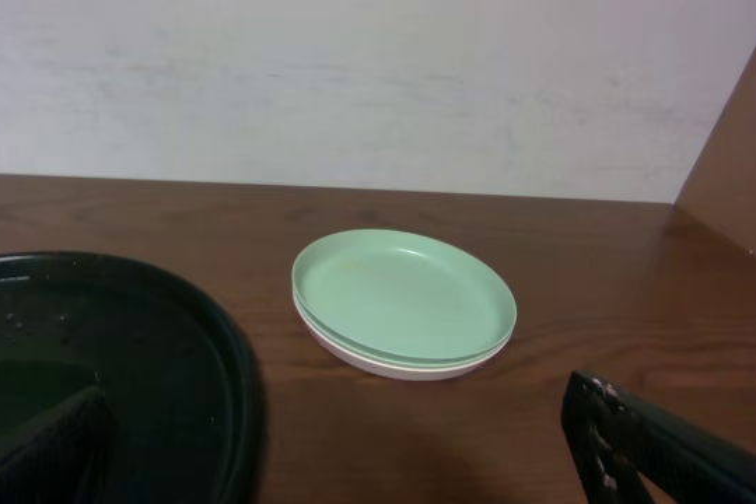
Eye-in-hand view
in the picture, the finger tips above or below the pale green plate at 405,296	below
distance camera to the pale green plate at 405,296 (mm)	402
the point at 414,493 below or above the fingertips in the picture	below
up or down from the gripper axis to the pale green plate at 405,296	down
